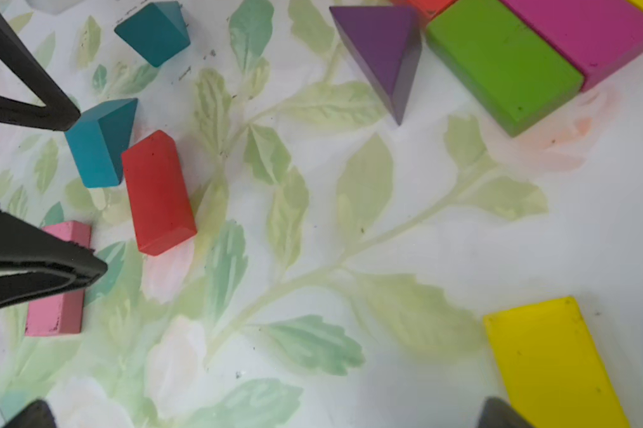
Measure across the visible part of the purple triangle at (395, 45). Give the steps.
Actual span: about 3.0 cm
Edge pixels: (361, 68), (420, 30)
Span in pixels = sqrt((420 - 361)^2 + (68 - 30)^2) = 70 px
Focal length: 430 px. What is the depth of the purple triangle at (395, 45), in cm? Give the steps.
Distance = focal length * actual span / span in pixels = 430 * 3.0 / 70 = 18.4 cm
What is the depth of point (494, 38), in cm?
18.1
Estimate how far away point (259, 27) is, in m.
0.255
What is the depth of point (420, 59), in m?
0.206
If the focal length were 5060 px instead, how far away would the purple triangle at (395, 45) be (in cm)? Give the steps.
Distance = focal length * actual span / span in pixels = 5060 * 3.0 / 70 = 216.9 cm
